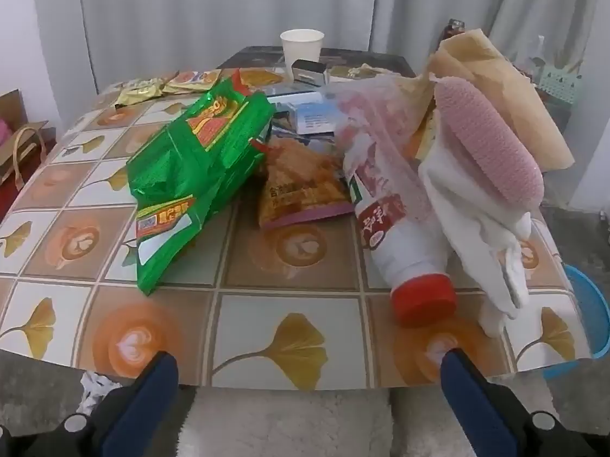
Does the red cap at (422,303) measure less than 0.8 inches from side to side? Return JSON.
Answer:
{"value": false}
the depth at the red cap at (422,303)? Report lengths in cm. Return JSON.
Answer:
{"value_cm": 17.4}
